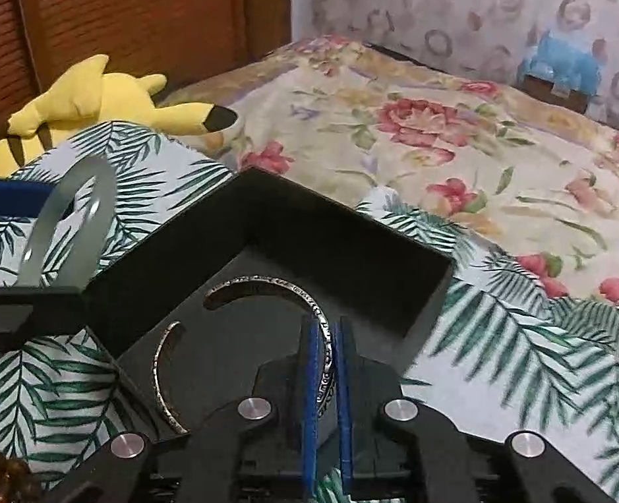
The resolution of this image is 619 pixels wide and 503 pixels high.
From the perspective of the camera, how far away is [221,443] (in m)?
0.071

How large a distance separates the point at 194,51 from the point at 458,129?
32.01 inches

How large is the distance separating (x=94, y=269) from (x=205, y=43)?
1233 millimetres

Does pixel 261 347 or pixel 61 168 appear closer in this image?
pixel 261 347

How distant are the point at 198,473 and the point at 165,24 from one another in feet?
3.949

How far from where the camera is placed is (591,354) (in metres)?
0.188

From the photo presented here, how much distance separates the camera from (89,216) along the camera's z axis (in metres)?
0.118

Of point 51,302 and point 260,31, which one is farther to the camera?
point 260,31

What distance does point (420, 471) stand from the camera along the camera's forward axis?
6.4 cm

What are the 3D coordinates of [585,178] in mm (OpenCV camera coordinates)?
(660, -166, 799)

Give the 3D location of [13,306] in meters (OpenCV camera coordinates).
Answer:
(-0.088, 0.018, 0.096)

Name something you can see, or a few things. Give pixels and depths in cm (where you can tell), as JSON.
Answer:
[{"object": "thin engraved silver cuff bracelet", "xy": [263, 287]}, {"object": "palm-leaf printed cloth", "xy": [560, 378], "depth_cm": 18.2}, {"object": "open black rectangular box", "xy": [362, 246], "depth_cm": 19.9}]

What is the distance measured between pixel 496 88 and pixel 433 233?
82.1 centimetres

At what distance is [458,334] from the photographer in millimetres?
209

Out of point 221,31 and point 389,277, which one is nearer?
point 389,277

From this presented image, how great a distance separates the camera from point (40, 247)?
0.506ft

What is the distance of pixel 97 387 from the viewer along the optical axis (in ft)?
0.634

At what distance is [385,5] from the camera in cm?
177.4
